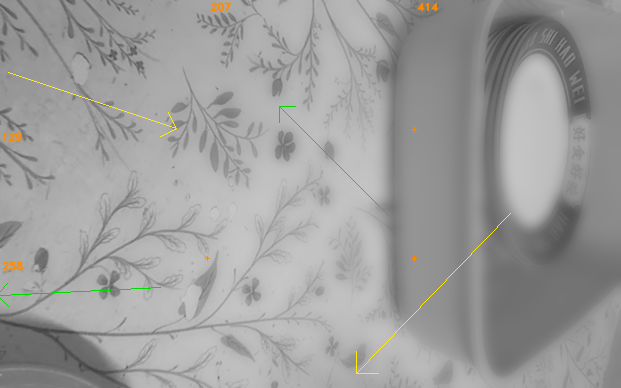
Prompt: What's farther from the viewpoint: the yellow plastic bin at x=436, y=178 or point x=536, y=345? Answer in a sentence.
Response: It's point x=536, y=345.

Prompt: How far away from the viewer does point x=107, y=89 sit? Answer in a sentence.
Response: Point x=107, y=89 sits about 0.224 m away.

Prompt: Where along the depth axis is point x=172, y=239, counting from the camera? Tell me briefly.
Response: About 0.254 m from the camera.

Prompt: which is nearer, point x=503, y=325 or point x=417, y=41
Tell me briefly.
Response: Closer: point x=417, y=41

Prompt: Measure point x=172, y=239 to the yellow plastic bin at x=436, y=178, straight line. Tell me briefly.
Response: Approximately 0.177 m.

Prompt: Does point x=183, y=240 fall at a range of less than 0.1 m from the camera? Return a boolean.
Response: false

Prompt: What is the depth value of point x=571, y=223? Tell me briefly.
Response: Estimated at 0.495 m.

